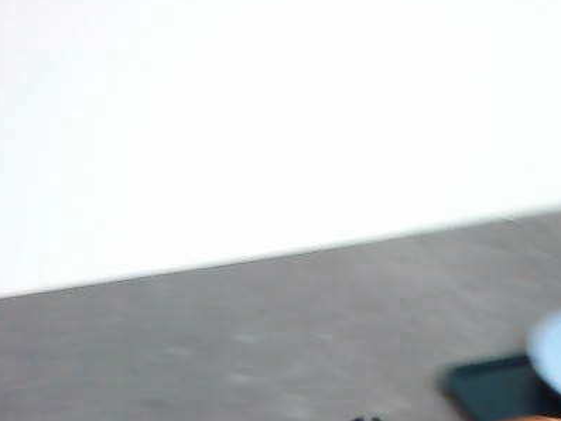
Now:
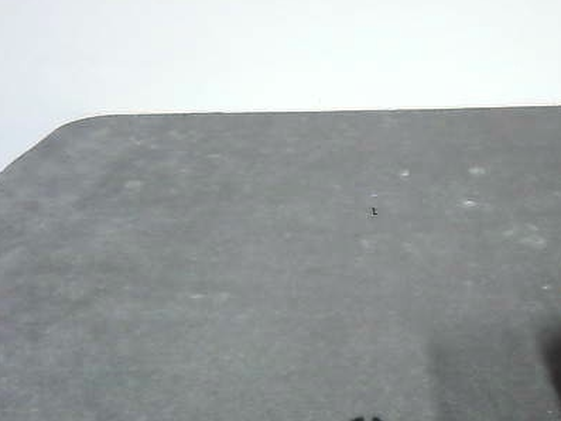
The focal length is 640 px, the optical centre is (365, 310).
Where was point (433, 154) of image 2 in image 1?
[208, 321]
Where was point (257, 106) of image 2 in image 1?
[30, 287]
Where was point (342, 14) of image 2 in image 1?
[103, 198]
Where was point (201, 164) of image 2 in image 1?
out of view
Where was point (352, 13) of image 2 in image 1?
[112, 196]
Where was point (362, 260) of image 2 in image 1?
out of view
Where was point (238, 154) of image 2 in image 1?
[14, 351]
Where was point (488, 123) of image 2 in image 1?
[256, 276]
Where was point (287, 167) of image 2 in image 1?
[67, 359]
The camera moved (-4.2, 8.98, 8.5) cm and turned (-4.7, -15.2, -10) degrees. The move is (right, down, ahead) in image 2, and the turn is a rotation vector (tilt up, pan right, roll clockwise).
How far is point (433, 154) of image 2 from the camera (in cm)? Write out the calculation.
In image 1: (208, 321)
Lens distortion: small
Without the rotation = (208, 321) rotated by (4.7, 15.2, 10) degrees = (385, 257)
Shift in y = 257 - 154 = 103 px
Pixels from centre = 257 - 310 = -53 px
Depth = (focal length * move down - pixels from centre * move ahead) / shift = (640 * 8.98 - (-53) * 8.5) / 103 = (5747.2 - (-450.5)) / 103 = 6197.7 / 103 = 60.2 cm
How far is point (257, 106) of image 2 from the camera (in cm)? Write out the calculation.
In image 1: (30, 287)
Lens distortion: small
Without the rotation = (30, 287) rotated by (4.7, 15.2, 10) degrees = (234, 200)
Shift in y = 200 - 106 = 94 px
Pixels from centre = 200 - 310 = -110 px
Depth = (focal length * move down - pixels from centre * move ahead) / shift = (640 * 8.98 - (-110) * 8.5) / 94 = (5747.2 - (-935)) / 94 = 6682.2 / 94 = 71.1 cm
